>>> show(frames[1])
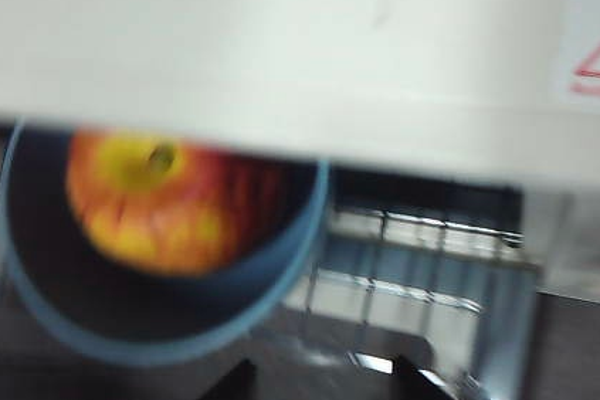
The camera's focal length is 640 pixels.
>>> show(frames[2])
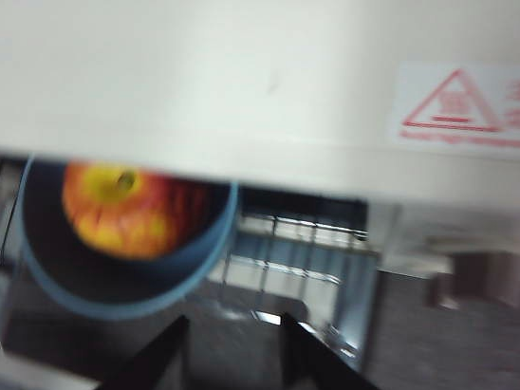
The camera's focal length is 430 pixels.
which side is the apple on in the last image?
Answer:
left
